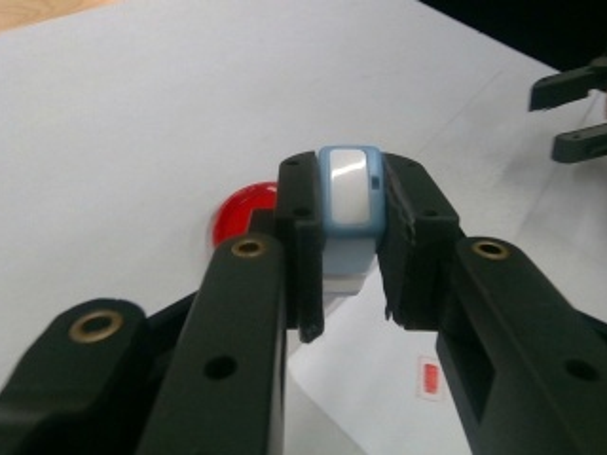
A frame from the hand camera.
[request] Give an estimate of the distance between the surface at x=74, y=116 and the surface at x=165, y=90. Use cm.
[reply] 6.6
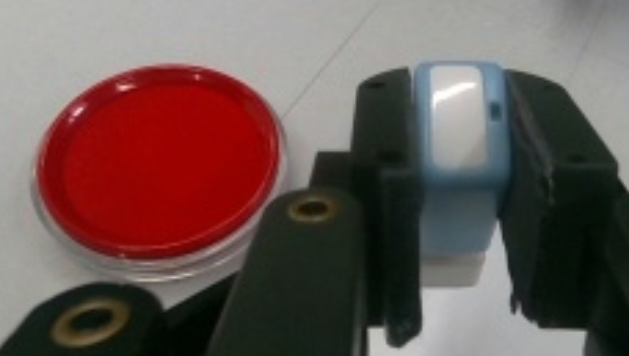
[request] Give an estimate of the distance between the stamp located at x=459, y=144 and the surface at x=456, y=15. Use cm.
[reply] 18.7
